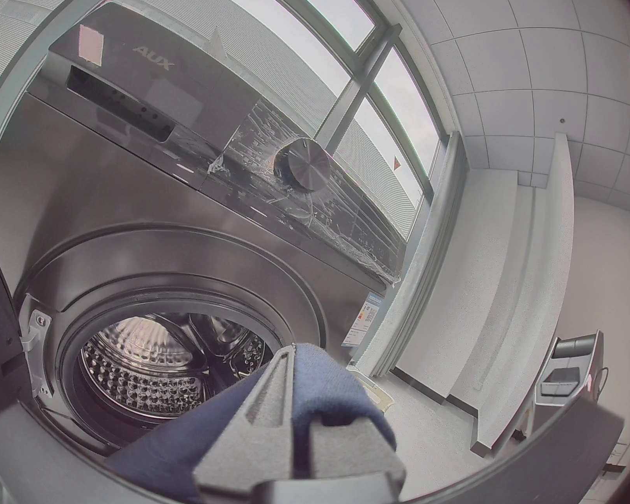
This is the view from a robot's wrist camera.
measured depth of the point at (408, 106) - 147 cm.
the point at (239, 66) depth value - 71 cm.
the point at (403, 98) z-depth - 141 cm.
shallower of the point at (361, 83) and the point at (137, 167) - The point at (137, 167).
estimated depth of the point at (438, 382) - 179 cm.
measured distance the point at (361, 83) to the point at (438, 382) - 276 cm.
